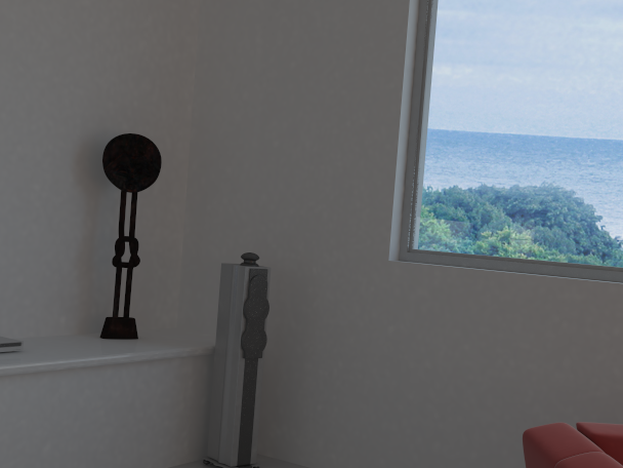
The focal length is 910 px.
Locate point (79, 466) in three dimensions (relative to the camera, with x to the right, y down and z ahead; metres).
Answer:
(-1.12, 1.12, 4.36)

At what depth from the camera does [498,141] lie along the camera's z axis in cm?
463

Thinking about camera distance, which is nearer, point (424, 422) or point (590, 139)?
point (590, 139)

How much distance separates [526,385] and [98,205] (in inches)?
99.4

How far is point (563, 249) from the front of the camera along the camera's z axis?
4403 millimetres

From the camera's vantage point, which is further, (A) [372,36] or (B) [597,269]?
(A) [372,36]

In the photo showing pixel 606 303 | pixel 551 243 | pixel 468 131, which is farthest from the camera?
pixel 468 131

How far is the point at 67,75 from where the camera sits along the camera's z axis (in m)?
4.90

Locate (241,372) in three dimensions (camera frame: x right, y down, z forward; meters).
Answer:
(-0.37, 0.73, 4.81)

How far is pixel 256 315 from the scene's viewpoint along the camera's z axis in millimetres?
4827

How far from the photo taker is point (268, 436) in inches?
206

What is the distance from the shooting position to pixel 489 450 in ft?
14.6

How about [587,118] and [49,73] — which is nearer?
[587,118]

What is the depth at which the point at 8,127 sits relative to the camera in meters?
4.62

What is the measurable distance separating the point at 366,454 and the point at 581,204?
1734 millimetres

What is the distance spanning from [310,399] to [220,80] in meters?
2.00

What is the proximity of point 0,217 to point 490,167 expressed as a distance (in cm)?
250

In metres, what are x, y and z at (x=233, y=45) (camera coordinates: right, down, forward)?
(-0.47, -1.13, 5.51)

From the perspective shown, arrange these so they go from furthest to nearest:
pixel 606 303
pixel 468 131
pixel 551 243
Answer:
pixel 468 131 > pixel 551 243 > pixel 606 303

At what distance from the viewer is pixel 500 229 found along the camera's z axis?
15.1 feet

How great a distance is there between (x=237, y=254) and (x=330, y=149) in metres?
0.88

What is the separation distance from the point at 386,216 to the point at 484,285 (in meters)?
0.67

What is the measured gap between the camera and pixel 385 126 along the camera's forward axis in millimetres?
4869
